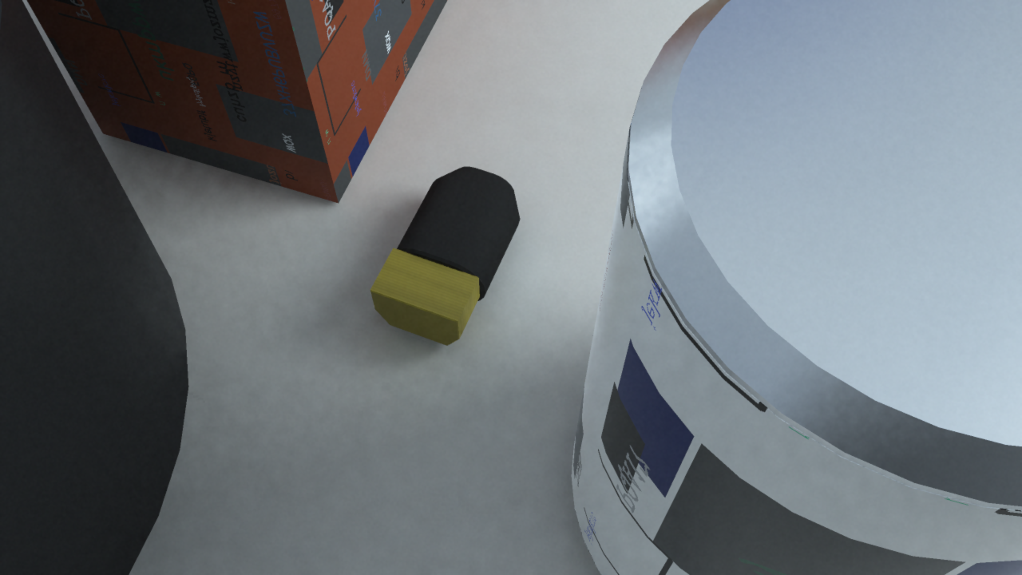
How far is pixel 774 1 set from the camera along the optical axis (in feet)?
0.360

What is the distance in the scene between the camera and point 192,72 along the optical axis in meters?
0.202

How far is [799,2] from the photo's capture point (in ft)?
0.359

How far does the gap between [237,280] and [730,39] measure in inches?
5.69

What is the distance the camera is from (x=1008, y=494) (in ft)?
0.273

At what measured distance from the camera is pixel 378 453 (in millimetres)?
197

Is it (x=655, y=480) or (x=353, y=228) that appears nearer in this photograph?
(x=655, y=480)

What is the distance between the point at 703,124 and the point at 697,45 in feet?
0.038

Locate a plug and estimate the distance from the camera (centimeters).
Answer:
(448,255), 20.2 centimeters

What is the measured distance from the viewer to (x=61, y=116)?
5.81 inches

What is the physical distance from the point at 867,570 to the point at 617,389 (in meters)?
0.037

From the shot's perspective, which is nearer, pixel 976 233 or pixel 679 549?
pixel 976 233

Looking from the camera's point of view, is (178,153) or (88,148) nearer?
(88,148)

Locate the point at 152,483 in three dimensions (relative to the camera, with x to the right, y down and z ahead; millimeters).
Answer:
(-70, 39, 185)

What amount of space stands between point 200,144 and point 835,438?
0.182 meters

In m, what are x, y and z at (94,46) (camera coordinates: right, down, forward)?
(-0.092, -0.053, 0.207)

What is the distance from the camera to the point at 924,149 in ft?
0.324

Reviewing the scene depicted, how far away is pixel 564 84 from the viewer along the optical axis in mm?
249
